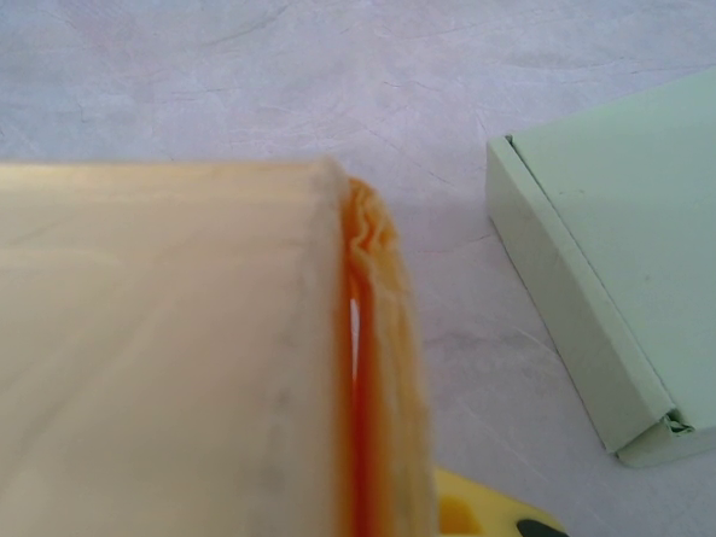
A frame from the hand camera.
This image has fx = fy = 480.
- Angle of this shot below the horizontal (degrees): 56
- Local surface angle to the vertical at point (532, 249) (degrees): 1
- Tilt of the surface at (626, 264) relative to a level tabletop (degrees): 1
